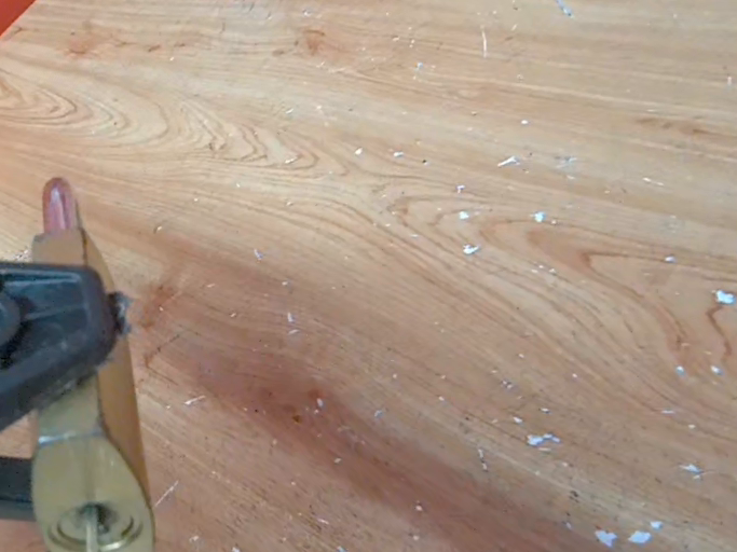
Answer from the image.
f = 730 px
camera-to-point (50, 391) distance: 90mm
point (390, 308) depth value: 317mm
measured depth of point (523, 455): 273mm
point (435, 220) camera distance: 342mm
sensor-to-point (694, 0) distance: 391mm
point (231, 142) camera depth: 400mm
